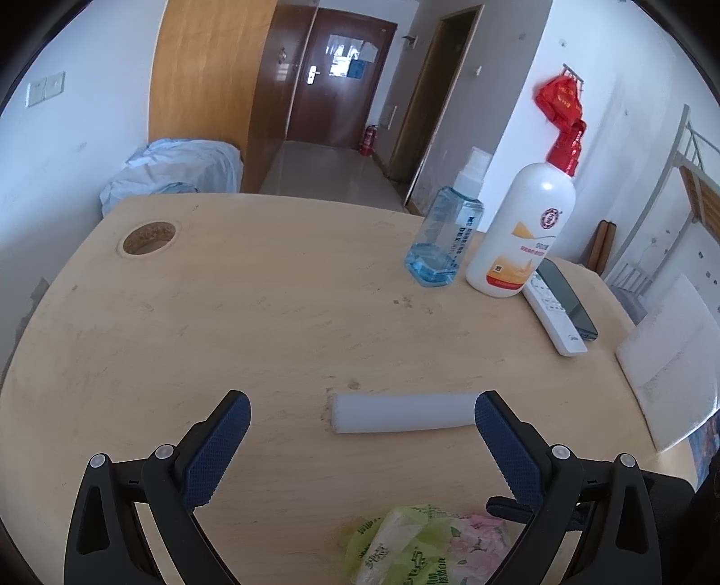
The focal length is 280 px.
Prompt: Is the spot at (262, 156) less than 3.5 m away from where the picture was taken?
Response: yes

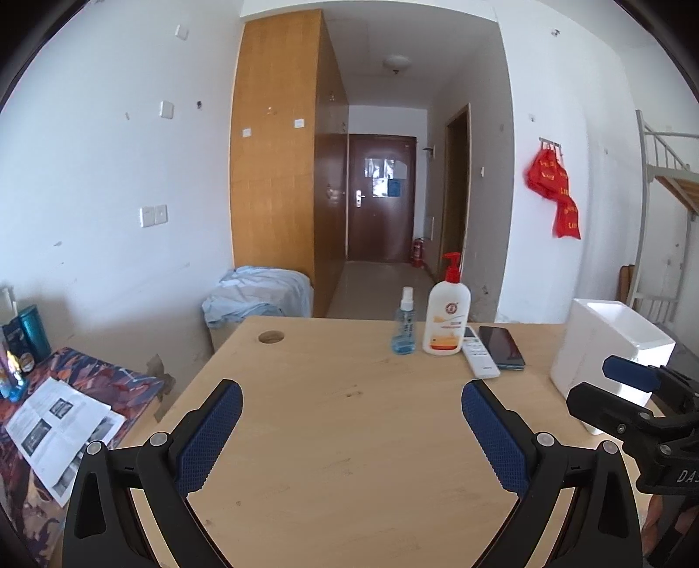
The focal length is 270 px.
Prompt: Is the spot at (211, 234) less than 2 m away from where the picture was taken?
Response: yes

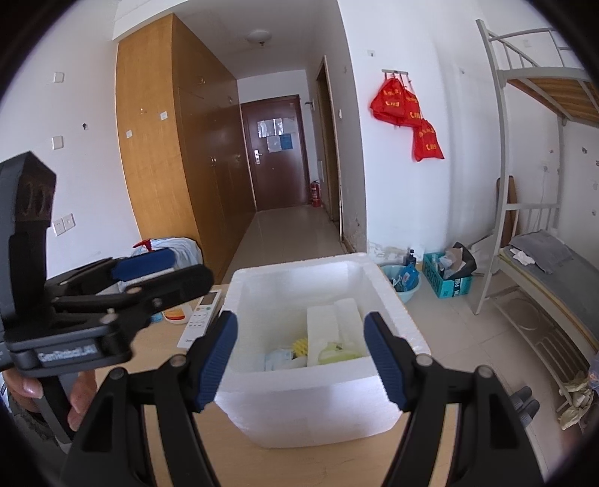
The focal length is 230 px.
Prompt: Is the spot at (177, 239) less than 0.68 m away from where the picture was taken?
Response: no

